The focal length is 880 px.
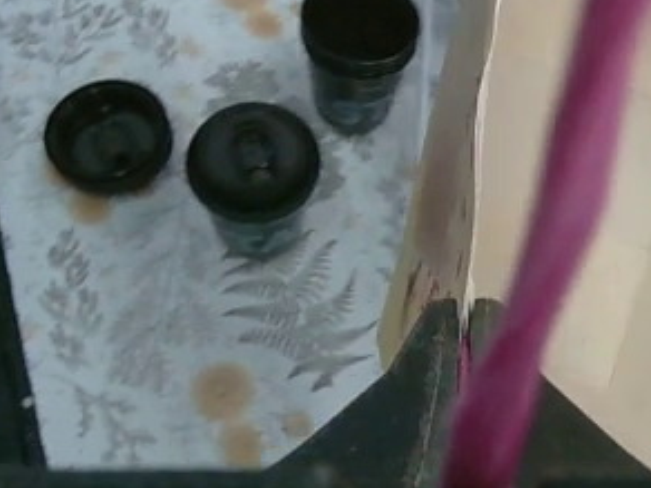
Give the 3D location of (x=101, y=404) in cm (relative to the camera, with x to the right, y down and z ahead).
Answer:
(-14.5, 10.6, 61.7)

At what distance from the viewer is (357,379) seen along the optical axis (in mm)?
628

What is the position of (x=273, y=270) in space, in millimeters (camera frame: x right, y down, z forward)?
(-36, 19, 666)

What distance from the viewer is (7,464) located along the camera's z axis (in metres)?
0.60

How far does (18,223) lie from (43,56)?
0.512 ft

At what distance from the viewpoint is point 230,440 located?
60.7 cm

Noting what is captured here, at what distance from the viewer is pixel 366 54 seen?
0.66 metres

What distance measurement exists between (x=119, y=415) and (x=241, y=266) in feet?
0.44

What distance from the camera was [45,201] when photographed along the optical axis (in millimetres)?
688

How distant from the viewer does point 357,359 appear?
0.64m

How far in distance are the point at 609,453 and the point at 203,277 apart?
0.59 meters

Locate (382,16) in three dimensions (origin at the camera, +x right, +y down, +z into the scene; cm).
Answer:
(4.4, -17.2, 66.0)

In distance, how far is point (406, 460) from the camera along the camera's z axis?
3.21 inches

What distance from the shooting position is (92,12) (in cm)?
77.6

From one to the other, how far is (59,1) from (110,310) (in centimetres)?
29.4

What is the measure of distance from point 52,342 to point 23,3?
0.31 m

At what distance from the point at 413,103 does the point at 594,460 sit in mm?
680

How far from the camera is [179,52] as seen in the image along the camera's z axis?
29.86 inches
